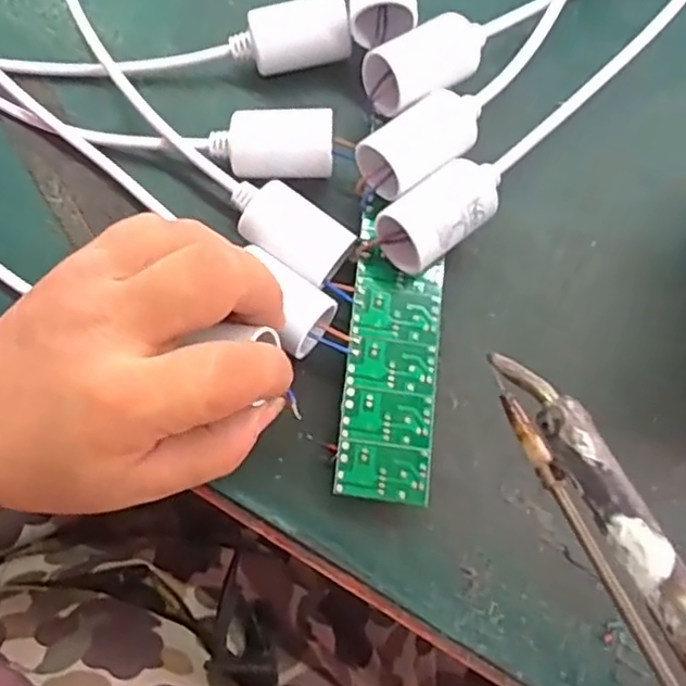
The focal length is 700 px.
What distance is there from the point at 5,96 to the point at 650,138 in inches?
11.58

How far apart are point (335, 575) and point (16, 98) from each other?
247 mm

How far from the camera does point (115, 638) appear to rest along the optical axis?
296 mm

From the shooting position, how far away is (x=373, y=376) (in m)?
0.28

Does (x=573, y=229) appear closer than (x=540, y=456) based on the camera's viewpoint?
No

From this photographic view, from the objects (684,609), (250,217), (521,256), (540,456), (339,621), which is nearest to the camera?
(684,609)

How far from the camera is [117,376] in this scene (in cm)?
20.3

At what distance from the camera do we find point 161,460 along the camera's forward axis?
0.24m

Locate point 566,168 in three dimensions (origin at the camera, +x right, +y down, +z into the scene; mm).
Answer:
(100, -80, 321)

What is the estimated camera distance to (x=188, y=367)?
0.679 feet

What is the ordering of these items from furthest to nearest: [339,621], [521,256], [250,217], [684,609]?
[339,621] > [521,256] > [250,217] > [684,609]

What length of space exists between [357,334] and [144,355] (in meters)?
0.10

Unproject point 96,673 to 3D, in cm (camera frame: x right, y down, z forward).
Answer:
(-9.7, 12.8, 27.4)

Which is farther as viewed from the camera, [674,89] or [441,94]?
[674,89]

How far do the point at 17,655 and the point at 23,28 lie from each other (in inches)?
10.71

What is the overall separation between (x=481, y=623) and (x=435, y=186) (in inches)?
6.68

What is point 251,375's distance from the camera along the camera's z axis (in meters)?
0.22

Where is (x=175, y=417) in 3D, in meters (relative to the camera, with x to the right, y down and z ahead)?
(-0.051, 0.022, 0.207)

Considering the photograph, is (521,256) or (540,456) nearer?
(540,456)

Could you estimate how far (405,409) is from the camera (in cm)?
27.9

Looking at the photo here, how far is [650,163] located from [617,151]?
0.052 ft

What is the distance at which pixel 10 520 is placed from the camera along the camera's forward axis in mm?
386

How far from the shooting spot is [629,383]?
305mm
